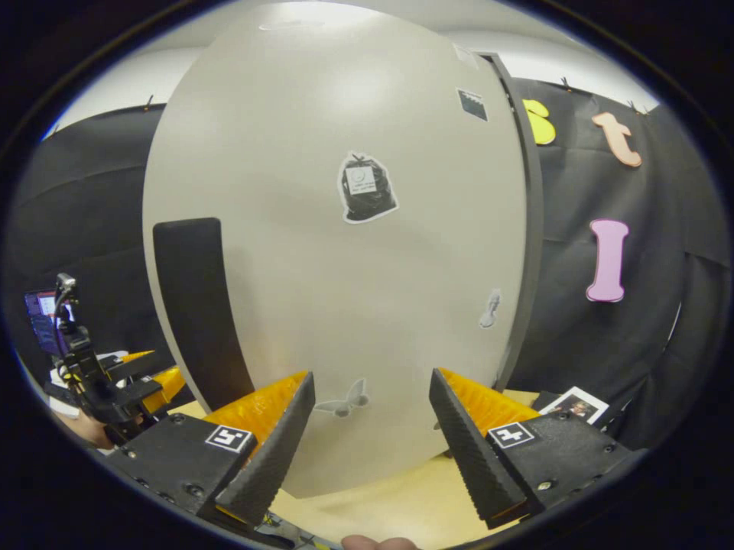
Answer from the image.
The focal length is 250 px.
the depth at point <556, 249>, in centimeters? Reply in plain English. Point <556, 249> sits 63.1 centimeters from the camera.
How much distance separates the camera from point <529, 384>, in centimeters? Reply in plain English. The depth of point <529, 384> is 70.9 centimeters.
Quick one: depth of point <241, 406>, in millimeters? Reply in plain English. Point <241, 406> is at a depth of 91 millimeters.
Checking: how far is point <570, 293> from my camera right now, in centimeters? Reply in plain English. The camera is separated from point <570, 293> by 60.9 centimeters.
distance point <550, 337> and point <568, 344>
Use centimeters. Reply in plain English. Straight-line distance, point <550, 337> to point <568, 344>: 8.6 centimeters.
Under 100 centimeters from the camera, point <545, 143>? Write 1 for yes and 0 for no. 1
